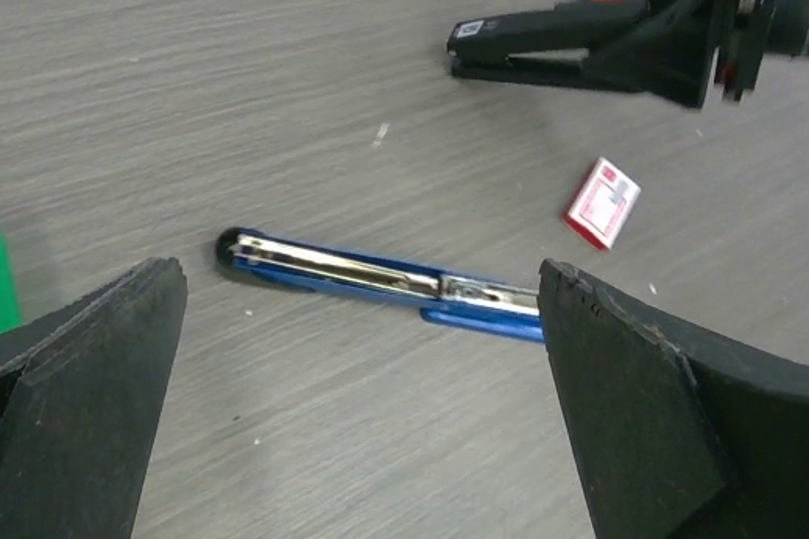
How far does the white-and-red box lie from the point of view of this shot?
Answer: The distance from the camera to the white-and-red box is 469 mm.
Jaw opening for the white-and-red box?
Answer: In reality, the white-and-red box is 42 mm wide.
